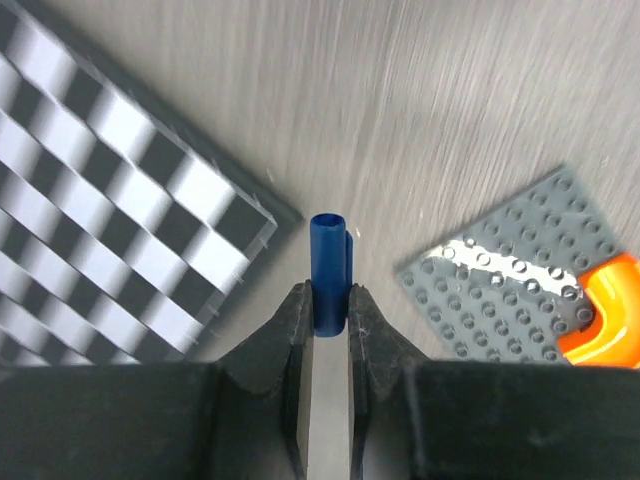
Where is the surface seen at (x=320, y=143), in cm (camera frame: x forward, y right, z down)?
(29.2, 0.1, -6.5)

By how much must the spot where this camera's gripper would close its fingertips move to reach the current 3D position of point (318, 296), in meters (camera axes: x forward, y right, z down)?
(-0.009, -0.003, 0.000)

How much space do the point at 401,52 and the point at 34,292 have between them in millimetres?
349

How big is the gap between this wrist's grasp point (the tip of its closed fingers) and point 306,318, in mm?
37

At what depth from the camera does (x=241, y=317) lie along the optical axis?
1.139 feet

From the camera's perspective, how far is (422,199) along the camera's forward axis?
0.935ft

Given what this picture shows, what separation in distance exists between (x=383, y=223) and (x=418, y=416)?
0.27 meters

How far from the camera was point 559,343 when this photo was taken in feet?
0.90

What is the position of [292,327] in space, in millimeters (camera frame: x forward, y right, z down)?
(102, -6, 21)

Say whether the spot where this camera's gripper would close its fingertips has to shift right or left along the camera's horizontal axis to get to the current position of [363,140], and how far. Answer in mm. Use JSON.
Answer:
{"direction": "right", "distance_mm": 26}

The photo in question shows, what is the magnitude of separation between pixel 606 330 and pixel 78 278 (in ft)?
1.25

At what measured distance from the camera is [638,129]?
0.792 ft

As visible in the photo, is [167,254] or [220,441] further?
[167,254]

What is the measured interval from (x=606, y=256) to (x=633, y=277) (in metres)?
0.02

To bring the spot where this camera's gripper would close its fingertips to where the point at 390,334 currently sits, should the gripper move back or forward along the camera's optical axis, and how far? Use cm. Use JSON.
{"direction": "back", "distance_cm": 5.3}

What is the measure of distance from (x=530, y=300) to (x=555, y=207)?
0.06m

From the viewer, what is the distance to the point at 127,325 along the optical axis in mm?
356

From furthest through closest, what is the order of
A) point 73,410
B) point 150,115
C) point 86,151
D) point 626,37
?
1. point 86,151
2. point 150,115
3. point 626,37
4. point 73,410

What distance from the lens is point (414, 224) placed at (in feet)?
0.95

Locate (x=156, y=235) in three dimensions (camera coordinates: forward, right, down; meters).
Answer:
(0.323, -0.121, -0.003)

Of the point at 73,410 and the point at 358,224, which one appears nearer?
the point at 73,410

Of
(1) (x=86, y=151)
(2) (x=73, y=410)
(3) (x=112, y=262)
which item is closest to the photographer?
(2) (x=73, y=410)

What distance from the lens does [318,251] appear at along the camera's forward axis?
134 millimetres

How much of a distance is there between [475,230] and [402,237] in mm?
48

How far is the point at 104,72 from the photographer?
0.30 meters

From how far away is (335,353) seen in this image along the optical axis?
1.101 ft

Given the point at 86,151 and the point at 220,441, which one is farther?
the point at 86,151
